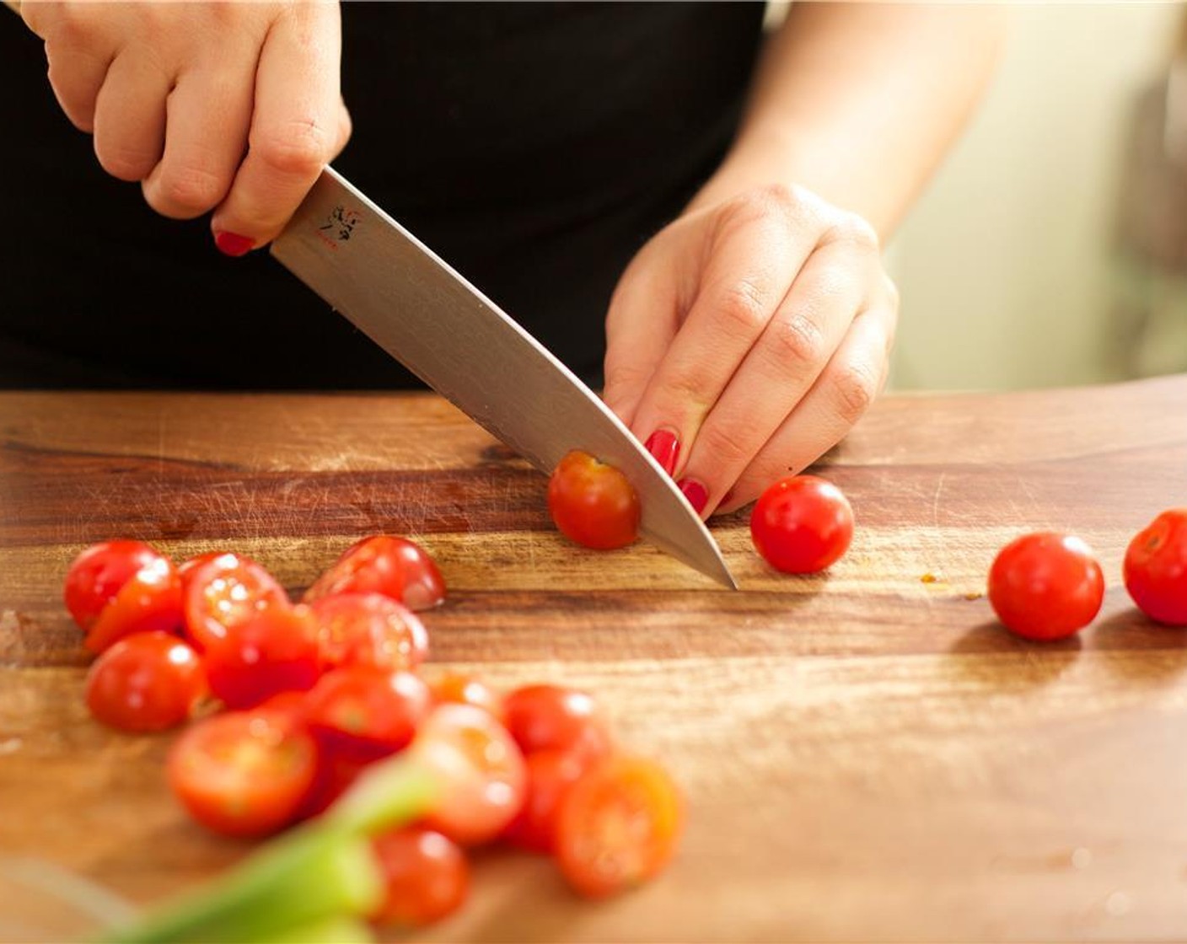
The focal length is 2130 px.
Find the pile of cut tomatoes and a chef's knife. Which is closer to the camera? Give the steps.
Pile of cut tomatoes: pixel (355, 716), depth ≈ 44.5 cm
Chef's knife: pixel (475, 353), depth ≈ 55.6 cm
Compare the depths: 44.5 < 55.6
Closer: pile of cut tomatoes
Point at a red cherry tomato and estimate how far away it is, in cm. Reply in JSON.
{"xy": [244, 771], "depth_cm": 44.1}
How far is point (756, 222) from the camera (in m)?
0.582
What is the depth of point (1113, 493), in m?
0.587
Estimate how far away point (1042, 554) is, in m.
0.513
